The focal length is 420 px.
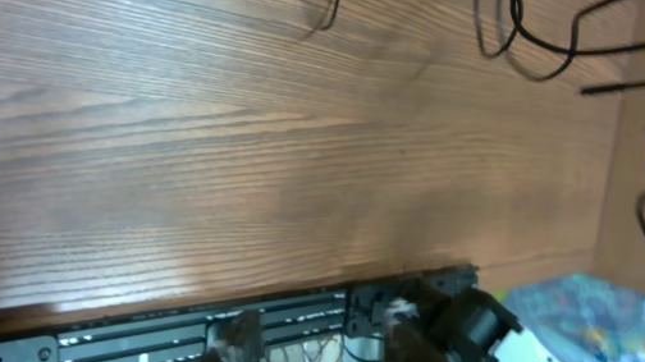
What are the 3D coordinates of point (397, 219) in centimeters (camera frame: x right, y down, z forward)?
(10.1, 5.2, 56.0)

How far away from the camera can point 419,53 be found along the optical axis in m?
0.54

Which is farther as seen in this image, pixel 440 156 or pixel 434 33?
pixel 440 156

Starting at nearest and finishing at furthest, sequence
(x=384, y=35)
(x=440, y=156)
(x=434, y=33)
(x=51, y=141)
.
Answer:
1. (x=51, y=141)
2. (x=384, y=35)
3. (x=434, y=33)
4. (x=440, y=156)

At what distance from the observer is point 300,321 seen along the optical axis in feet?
1.58

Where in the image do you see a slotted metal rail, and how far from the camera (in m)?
[174,340], 0.408 m

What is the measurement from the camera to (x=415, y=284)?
0.53m

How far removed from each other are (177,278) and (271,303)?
4.17 inches

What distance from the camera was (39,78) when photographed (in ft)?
1.10

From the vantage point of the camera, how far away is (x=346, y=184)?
1.668 ft

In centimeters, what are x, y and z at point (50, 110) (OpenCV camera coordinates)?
(-22.4, -5.8, 34.4)

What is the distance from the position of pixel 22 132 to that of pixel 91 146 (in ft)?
0.16

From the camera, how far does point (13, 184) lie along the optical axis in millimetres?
339

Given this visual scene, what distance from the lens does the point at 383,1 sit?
49.5cm

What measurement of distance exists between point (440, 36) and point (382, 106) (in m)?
0.13

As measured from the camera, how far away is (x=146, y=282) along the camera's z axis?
404 mm

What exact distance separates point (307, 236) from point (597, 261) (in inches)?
28.12

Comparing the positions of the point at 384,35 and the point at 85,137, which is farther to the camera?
the point at 384,35
